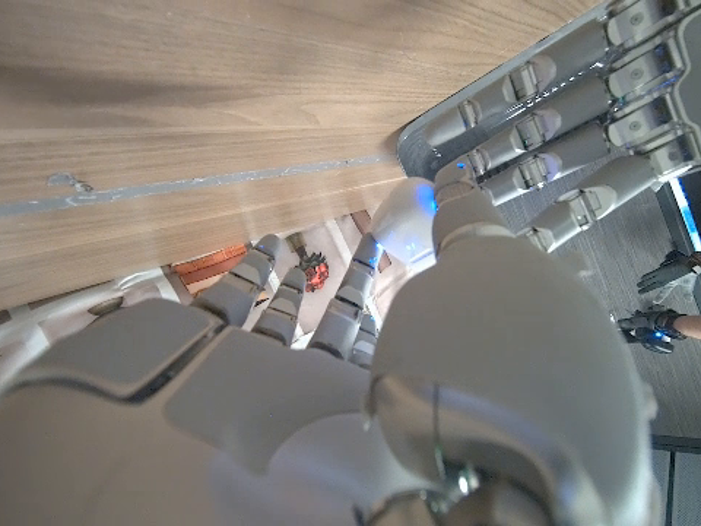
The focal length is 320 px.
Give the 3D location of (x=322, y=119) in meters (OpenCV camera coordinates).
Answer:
(-0.024, -0.110, 0.274)

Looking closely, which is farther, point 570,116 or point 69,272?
point 69,272

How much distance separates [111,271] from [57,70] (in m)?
0.34

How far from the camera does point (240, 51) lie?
16.9 centimetres

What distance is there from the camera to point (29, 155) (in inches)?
6.78

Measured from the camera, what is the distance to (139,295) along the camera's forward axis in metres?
0.46

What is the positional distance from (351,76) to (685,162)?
0.19 m

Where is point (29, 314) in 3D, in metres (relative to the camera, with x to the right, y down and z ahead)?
(-0.389, 0.059, 0.391)

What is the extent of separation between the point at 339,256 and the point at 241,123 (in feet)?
1.60

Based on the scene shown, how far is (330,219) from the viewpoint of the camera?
716 millimetres

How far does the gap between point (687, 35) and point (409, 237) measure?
0.14m

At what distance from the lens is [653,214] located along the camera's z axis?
166.2 centimetres

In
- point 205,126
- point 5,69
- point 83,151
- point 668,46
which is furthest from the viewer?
point 205,126

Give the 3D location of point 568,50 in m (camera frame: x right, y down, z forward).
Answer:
(0.110, -0.099, 0.168)

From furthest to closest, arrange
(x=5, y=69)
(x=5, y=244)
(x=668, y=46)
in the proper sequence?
(x=5, y=244)
(x=668, y=46)
(x=5, y=69)

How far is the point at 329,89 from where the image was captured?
23.6 cm

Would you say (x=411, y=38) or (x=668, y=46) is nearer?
(x=668, y=46)

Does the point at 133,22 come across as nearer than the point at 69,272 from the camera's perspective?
Yes

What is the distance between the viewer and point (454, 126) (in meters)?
0.20

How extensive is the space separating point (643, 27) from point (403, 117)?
21.3 cm

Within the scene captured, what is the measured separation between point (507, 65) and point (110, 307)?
0.55 meters

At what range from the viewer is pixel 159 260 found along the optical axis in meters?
0.46

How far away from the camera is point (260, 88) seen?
0.664ft
